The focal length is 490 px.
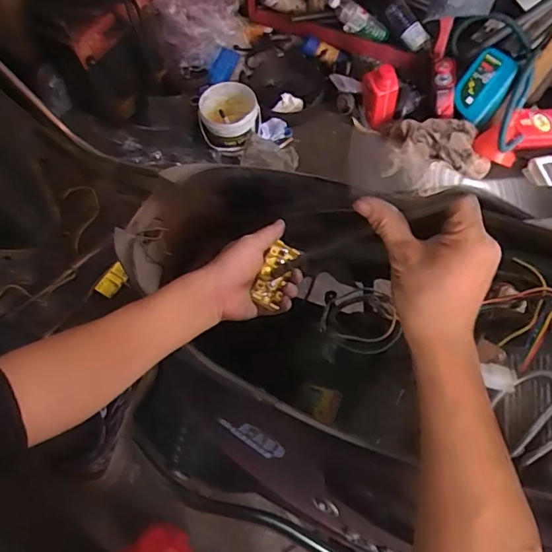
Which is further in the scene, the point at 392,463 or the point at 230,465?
the point at 230,465

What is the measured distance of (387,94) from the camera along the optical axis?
138.3 cm

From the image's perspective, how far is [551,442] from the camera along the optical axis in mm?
398

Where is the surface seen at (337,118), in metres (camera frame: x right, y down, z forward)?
(0.190, -0.483, 1.518)

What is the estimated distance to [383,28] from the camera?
149.6cm

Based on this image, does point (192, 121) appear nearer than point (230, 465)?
No

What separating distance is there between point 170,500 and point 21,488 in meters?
0.69

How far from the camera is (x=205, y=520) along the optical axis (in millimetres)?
1070

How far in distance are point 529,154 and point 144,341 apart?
1.35 m

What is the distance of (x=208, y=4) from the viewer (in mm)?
1467

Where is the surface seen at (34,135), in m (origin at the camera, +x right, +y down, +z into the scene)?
(-0.528, -0.307, 1.081)

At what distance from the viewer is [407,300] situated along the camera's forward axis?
35.7 cm

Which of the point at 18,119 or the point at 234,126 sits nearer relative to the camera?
the point at 18,119

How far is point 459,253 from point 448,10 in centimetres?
112.1

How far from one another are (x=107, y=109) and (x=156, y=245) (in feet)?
3.48

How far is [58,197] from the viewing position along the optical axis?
108.6cm

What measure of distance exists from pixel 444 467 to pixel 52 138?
1.06 metres

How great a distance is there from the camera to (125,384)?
0.49 meters

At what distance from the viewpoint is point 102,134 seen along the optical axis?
1573 mm

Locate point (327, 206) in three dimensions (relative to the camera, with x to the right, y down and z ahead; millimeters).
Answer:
(72, -97, 688)

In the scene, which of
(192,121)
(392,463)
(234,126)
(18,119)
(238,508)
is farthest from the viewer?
(192,121)

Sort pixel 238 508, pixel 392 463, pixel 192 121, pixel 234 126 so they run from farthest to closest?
pixel 192 121 → pixel 234 126 → pixel 238 508 → pixel 392 463

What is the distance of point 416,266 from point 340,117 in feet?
4.15
